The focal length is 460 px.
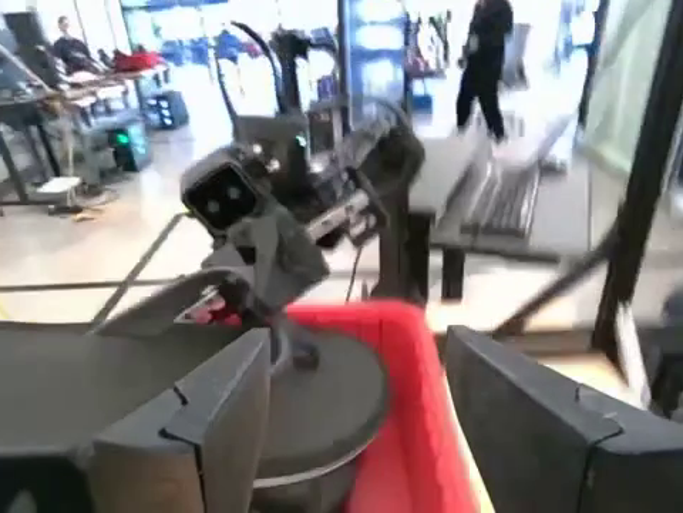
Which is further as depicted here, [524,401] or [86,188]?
[86,188]

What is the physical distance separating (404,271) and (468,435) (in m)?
0.720

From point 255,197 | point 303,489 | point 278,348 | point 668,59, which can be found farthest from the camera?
point 668,59

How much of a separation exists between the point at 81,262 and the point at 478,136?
2.986 m

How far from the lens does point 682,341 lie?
83.4 centimetres

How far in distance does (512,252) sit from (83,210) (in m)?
4.307

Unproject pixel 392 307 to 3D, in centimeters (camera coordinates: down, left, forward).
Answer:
(7.3, -7.1, 66.8)

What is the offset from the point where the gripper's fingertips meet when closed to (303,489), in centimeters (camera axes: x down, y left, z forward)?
(24.3, 4.7, 40.5)

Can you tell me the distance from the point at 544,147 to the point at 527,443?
166.4 cm

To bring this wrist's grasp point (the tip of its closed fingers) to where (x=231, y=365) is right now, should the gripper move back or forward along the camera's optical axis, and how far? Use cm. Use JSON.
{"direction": "back", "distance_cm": 2.8}

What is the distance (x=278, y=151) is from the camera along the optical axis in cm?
35.7

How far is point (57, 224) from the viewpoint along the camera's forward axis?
3.962m

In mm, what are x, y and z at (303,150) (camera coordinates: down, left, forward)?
(-87, 31, 377)

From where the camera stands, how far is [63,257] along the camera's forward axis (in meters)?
3.387

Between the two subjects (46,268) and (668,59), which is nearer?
(668,59)

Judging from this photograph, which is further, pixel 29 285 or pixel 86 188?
pixel 86 188

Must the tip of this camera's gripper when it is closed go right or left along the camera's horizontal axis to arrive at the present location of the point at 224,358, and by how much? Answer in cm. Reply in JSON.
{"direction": "left", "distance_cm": 2.5}

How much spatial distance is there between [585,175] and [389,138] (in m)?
0.978

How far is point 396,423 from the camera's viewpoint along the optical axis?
707 mm

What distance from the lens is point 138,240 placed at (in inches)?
140.63

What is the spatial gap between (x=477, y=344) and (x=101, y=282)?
3.368 m

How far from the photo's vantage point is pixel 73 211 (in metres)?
4.231

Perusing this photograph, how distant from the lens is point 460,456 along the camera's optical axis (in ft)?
1.506

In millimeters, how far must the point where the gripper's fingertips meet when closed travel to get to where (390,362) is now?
609

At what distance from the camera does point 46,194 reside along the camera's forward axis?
4.344m

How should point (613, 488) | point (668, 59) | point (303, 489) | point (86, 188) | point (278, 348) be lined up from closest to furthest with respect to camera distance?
1. point (613, 488)
2. point (278, 348)
3. point (303, 489)
4. point (668, 59)
5. point (86, 188)

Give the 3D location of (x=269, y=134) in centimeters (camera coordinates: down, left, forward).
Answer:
(-9.7, 5.8, 36.4)
